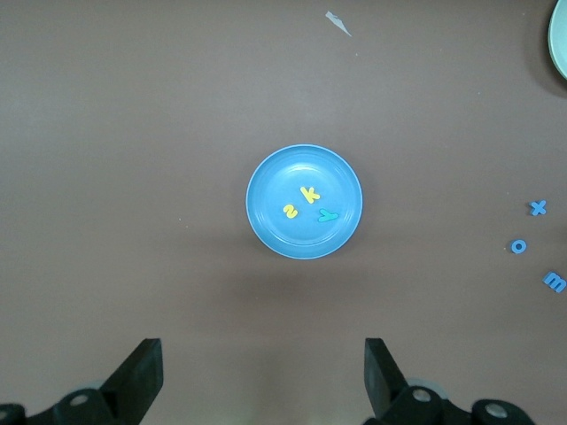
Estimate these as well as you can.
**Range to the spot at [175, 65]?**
578 mm

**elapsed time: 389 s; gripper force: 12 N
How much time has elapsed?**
389 s

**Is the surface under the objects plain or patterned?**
Mostly plain

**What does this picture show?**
A view from above of a blue plate holding two yellow pieces and one teal letter-shaped piece on a grey-brown surface, with blue letter pieces to the right, part of a pale teal round object at the top right corner and black gripper fingers at the bottom.

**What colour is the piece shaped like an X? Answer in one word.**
Blue

